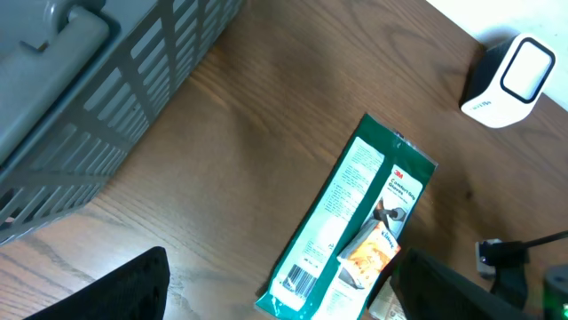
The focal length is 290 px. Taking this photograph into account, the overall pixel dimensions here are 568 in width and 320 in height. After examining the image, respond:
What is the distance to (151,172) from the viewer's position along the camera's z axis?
34.1 cm

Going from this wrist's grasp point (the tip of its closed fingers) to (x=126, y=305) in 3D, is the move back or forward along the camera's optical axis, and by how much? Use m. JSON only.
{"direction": "back", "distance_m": 0.024}

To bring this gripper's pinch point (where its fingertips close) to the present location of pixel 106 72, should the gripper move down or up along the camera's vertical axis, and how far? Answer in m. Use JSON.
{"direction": "up", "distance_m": 0.075}

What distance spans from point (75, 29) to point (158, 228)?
0.895 ft

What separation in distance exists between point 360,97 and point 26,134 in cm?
39.5

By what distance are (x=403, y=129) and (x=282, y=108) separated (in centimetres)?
19.5

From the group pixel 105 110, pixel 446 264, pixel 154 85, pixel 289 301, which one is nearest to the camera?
pixel 105 110

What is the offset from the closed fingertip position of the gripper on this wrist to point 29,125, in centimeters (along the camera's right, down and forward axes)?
(-9.4, -4.7, 1.1)

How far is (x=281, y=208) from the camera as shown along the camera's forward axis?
1.246 feet

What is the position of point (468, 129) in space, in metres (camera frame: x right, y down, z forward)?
(0.308, -0.053, 0.485)

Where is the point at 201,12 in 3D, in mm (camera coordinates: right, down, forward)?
(-62, -108, 209)

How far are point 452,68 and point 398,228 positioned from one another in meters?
0.293

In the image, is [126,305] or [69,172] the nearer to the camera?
[126,305]

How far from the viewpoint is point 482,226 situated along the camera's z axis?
1.542 ft

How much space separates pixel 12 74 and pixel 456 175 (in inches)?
20.70

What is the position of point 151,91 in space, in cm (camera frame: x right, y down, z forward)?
(-10.6, -5.5, 22.5)

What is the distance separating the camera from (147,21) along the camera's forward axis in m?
0.139

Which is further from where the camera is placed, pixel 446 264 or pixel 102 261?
pixel 446 264

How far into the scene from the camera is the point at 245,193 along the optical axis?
369 millimetres

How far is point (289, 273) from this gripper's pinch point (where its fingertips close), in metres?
0.285

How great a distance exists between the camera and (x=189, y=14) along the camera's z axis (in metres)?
0.188

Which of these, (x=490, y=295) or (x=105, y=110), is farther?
(x=105, y=110)

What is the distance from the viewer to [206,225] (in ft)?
1.154

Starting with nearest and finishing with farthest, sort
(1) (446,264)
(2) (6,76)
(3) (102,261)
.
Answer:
(2) (6,76)
(3) (102,261)
(1) (446,264)

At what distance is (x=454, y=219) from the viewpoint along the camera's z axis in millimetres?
456

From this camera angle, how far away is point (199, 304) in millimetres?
339

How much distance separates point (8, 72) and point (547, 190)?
2.349ft
